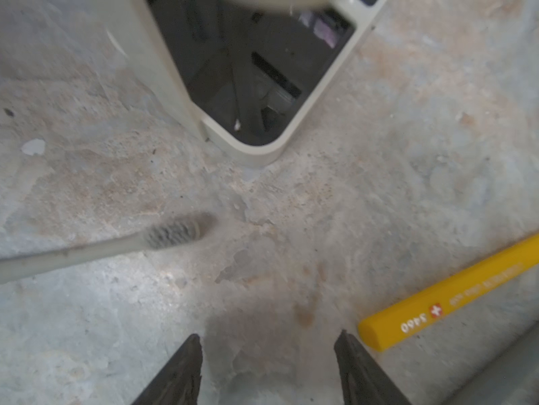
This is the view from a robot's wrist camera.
Q1. Relative to the hand, does the grey toothbrush @ (78, 253) fall on the left or right? Reply in plain English.
A1. Aligning the TCP with the grey toothbrush @ (78, 253) requires a shift to the left.

Q2. Give the end-effector-frame move to the yellow toothbrush @ (481, 280), all three parts. Measure in centimetres. A rough figure will do. Reply in plain English.
A2. Using the gripper's own axes, the move from the fingertips to the yellow toothbrush @ (481, 280) is 10 centimeters to the right, 1 centimeter up and 2 centimeters forward.

Q3. How do I get my jaws over to the holder @ (254, 152)? Need all three directions. Measure in centimetres. A rough figure will do. Reply in plain English.
A3. The TCP reaches the holder @ (254, 152) after a tool-frame translation of 1 centimeter to the left, 7 centimeters up and 3 centimeters forward.

